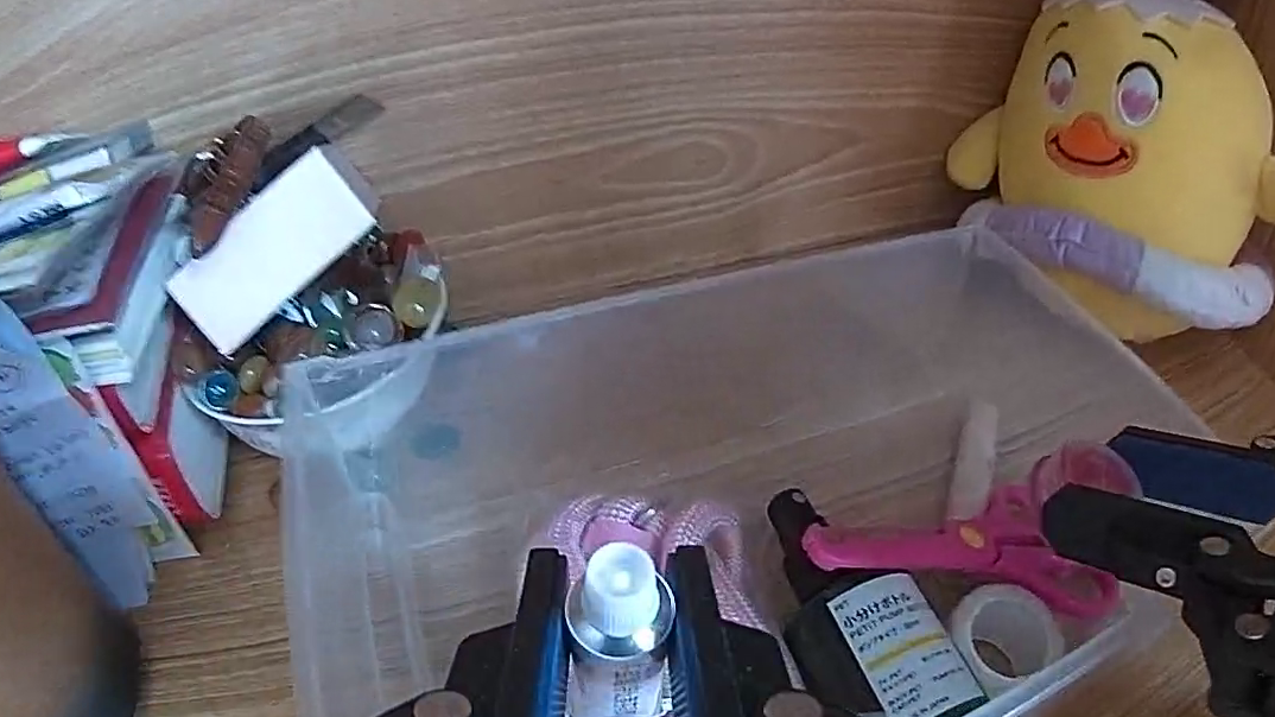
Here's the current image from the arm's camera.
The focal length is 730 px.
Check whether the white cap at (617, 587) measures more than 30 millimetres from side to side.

nope

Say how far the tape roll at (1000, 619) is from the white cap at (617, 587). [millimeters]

147

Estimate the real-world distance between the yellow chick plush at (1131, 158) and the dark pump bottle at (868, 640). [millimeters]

238

